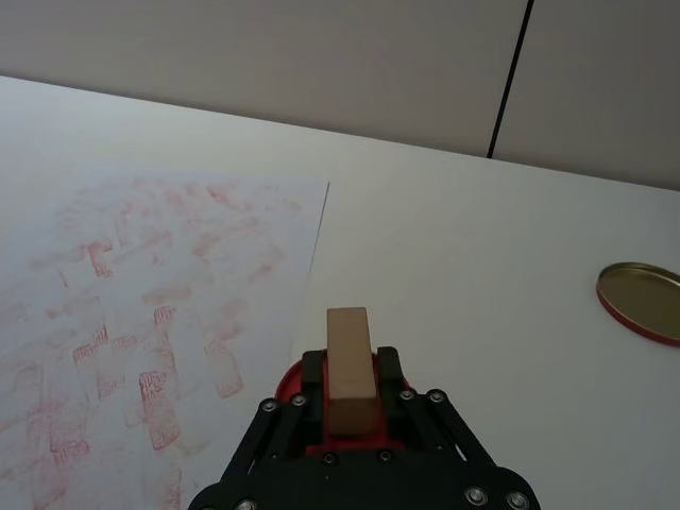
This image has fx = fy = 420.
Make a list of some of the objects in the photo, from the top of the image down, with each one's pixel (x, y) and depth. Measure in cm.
- round metal lid: [645, 299]; 25.1 cm
- white paper sheet: [146, 321]; 23.3 cm

